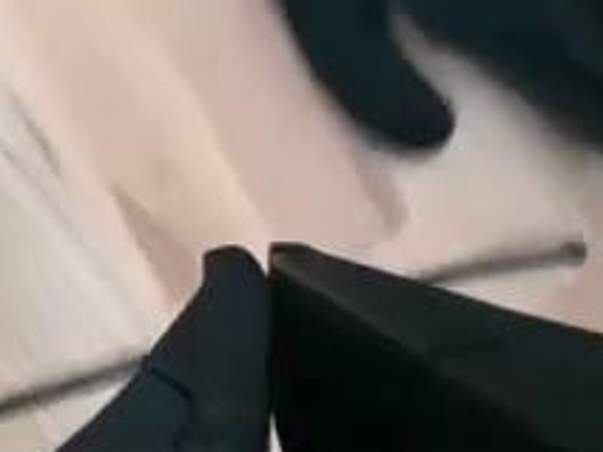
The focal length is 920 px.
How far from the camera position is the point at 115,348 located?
0.267 m

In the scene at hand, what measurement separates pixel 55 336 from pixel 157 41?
89 millimetres

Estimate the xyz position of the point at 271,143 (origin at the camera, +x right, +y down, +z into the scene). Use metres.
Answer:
(-0.010, -0.025, 0.281)

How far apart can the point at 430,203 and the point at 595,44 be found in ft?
0.236

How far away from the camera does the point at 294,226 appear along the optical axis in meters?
0.287

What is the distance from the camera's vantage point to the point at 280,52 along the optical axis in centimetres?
27.9

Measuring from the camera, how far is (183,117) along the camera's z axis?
0.878 feet

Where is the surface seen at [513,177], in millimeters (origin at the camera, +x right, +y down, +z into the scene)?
(69, -17, 321)

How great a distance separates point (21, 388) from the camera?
25.6 centimetres

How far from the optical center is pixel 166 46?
26.3 centimetres

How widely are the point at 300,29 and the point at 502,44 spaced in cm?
6.6

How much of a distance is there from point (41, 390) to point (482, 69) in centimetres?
16.8

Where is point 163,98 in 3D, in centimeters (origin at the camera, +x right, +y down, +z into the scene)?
(-4.0, -3.7, 26.4)

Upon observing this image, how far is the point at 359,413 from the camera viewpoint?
0.078m

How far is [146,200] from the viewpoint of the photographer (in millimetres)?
266

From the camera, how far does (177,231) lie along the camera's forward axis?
27.1cm

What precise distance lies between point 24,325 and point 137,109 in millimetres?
69
